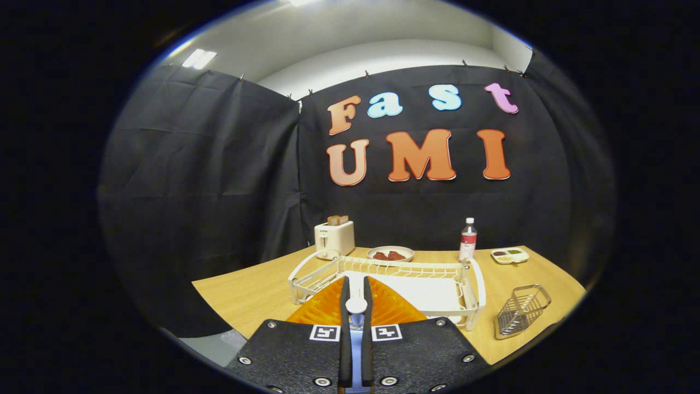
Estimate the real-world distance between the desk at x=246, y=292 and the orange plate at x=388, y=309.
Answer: 19.8 inches
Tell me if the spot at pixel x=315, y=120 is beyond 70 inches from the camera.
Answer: no
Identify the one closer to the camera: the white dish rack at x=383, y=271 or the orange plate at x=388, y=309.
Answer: the orange plate
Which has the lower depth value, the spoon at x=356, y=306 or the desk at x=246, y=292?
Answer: the spoon
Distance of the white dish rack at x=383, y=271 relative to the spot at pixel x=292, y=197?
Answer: 31.1 inches
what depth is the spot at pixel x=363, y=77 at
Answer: 37.7 inches
